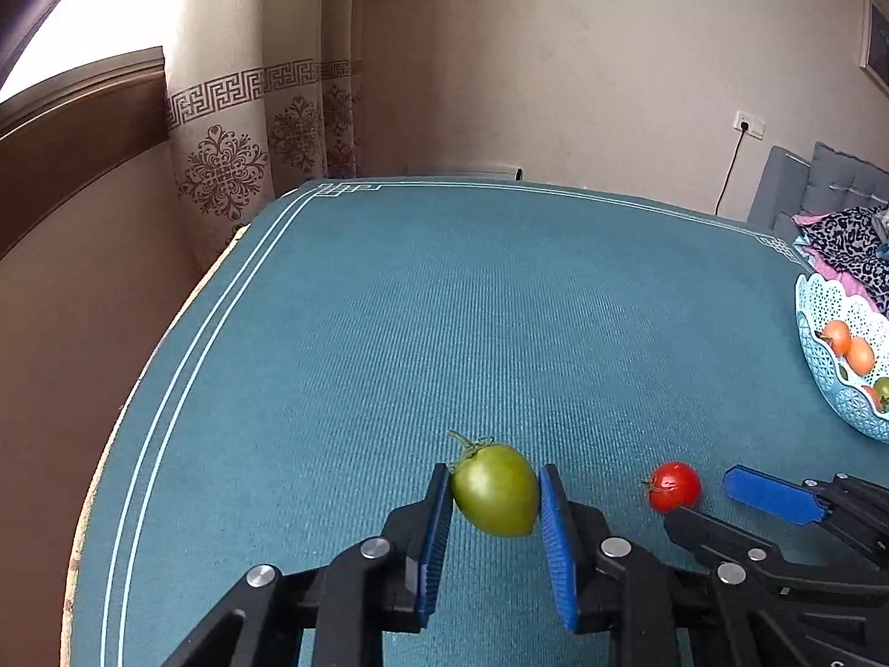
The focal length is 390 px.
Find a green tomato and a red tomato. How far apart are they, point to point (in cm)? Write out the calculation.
Green tomato: pixel (494, 485), depth ~ 11.2 cm
Red tomato: pixel (675, 485), depth ~ 16.5 cm
Gap in the image plane ~ 8.9 cm
Depth gap = 16.5 - 11.2 = 5.3 cm
Straight-line distance = sqrt(gap in the image plane**2 + depth gap**2) = sqrt(8.9**2 + 5.3**2) = 10.4 cm
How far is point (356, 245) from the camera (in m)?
0.299
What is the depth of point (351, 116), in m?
0.787
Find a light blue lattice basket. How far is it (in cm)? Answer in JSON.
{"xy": [813, 313], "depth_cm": 23.1}
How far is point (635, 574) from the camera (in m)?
0.069
